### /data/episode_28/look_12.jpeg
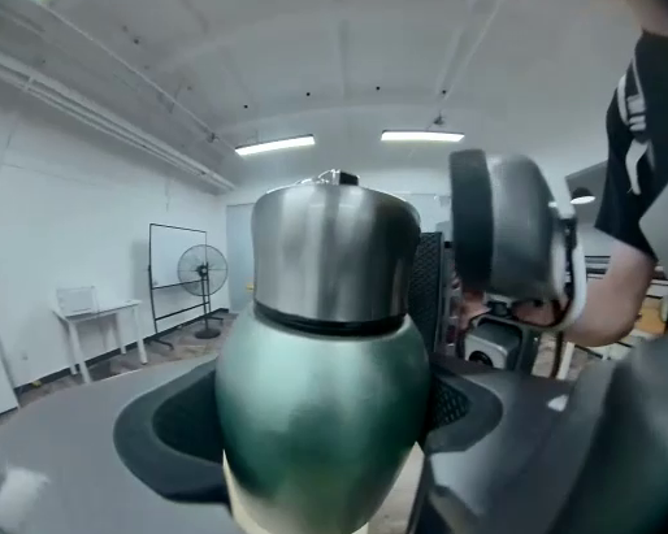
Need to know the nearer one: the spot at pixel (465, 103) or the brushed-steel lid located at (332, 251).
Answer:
brushed-steel lid located at (332, 251)
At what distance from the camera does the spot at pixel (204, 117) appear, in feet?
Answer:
7.9
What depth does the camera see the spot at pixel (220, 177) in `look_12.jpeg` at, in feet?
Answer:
9.8
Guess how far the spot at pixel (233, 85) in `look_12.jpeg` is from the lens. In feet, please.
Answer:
6.3
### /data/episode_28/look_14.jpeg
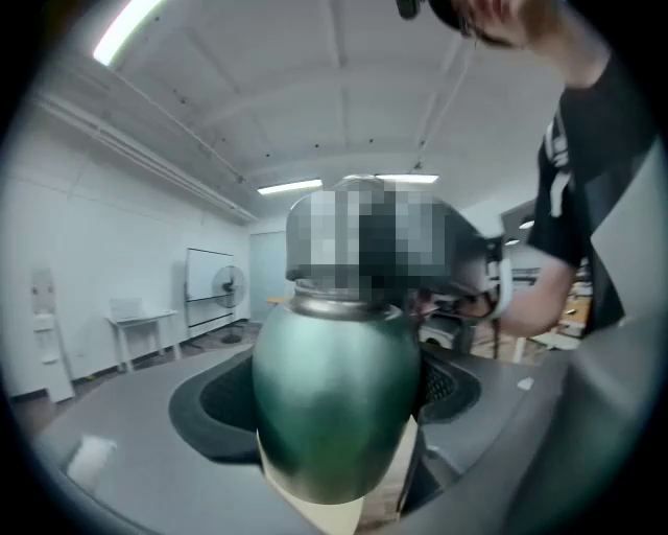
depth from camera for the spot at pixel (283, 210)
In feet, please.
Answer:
12.6
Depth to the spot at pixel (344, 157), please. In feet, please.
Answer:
8.7
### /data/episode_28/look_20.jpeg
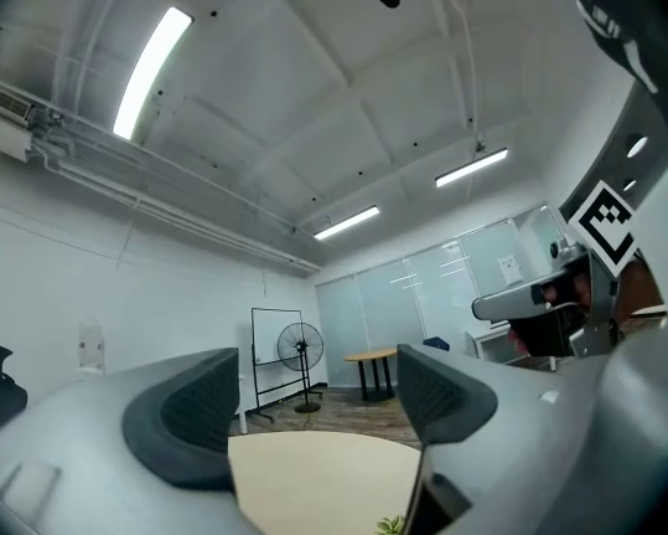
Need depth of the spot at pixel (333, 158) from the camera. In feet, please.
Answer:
8.9
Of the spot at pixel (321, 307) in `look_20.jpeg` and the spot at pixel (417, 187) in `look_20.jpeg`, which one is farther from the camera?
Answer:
spot at pixel (321, 307) in `look_20.jpeg`
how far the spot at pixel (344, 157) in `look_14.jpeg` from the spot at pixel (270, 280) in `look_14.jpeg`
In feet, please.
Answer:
10.6
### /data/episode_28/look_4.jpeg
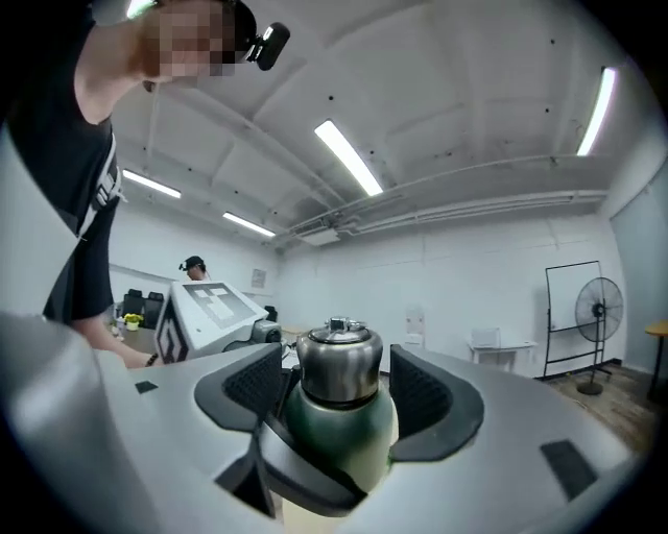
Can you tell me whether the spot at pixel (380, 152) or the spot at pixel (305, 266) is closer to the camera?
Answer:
spot at pixel (380, 152)
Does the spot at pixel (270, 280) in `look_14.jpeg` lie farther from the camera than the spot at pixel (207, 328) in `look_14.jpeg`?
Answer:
Yes.
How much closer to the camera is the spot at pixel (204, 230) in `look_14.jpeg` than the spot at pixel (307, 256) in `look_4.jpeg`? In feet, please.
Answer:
5.9
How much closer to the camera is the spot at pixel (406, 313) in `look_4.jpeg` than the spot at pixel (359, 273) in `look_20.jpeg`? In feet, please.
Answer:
4.9
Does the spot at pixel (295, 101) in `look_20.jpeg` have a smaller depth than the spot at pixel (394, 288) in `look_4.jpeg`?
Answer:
Yes.
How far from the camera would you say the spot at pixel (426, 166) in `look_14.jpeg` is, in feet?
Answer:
9.8
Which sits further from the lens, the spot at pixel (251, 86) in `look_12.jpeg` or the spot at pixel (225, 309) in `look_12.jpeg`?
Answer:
spot at pixel (225, 309) in `look_12.jpeg`
